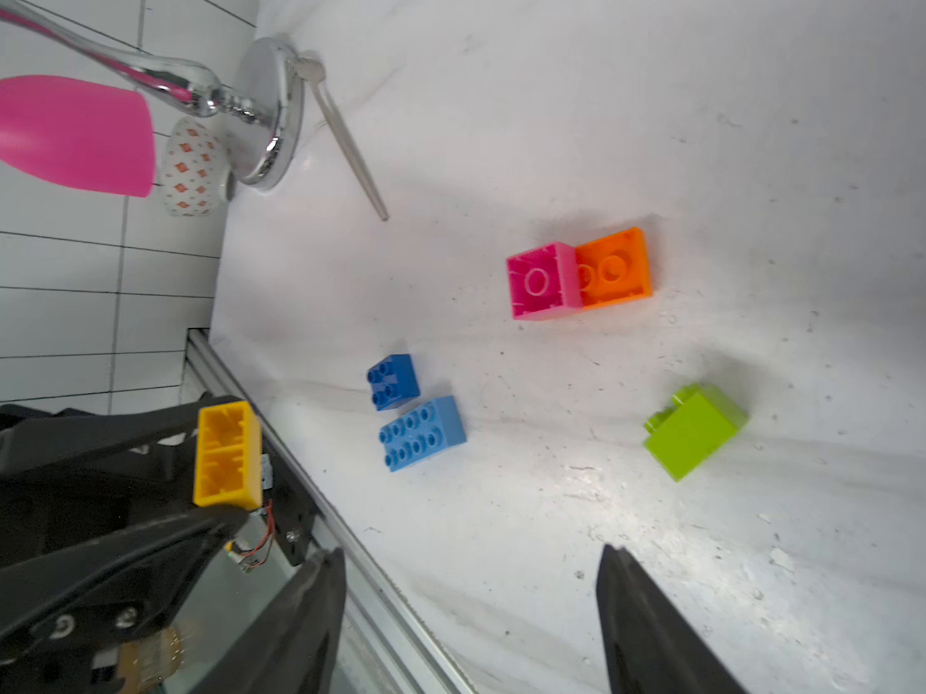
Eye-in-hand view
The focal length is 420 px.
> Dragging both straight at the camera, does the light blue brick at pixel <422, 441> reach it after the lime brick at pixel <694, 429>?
yes
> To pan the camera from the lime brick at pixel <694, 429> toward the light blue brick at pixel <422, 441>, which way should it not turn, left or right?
right
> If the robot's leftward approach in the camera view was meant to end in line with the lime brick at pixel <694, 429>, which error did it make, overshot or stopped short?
overshot
